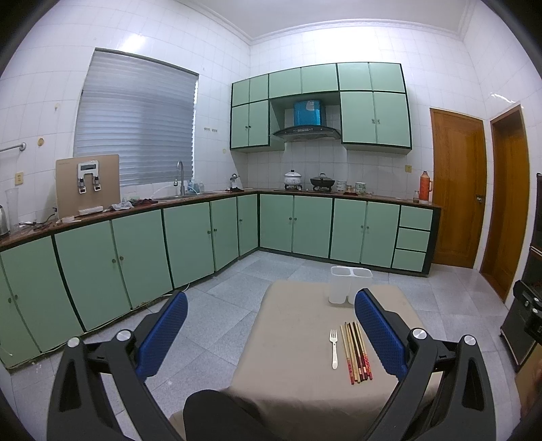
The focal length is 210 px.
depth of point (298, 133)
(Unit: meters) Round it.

About 2.26 meters

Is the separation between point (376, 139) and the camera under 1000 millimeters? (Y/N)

N

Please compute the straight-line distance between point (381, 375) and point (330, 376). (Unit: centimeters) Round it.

About 13 centimeters

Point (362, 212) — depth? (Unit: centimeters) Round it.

About 202 centimeters

